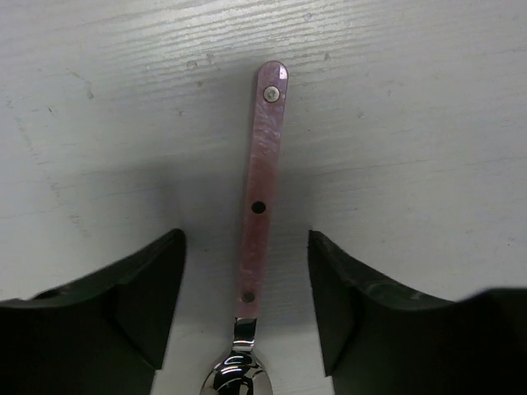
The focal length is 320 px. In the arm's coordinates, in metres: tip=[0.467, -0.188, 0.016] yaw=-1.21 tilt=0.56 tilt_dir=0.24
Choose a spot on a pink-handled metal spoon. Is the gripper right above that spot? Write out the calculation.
Pink-handled metal spoon: at (240, 374)
Where the gripper would land: (245, 236)
Error right in the picture ≈ -0.004 m
Error up in the picture ≈ -0.078 m
Picture right, in the arm's axes = (cos(yaw), sin(yaw)) = (cos(-1.21), sin(-1.21)) = (0.353, -0.936)
Picture up, in the arm's axes = (-sin(yaw), cos(yaw)) = (0.936, 0.353)
Move = error right · picture right + error up · picture up = -0.004 · (0.353, -0.936) + (-0.078) · (0.936, 0.353) = (-0.074, -0.024) m
New position = tip + move = (0.467, -0.188) + (-0.074, -0.024) = (0.393, -0.212) m
Length of the move = √((-0.074)² + (-0.024)²) = 0.078 m
Lined up (within 0.02 m)? 0.078 ≥ 0.02, so no
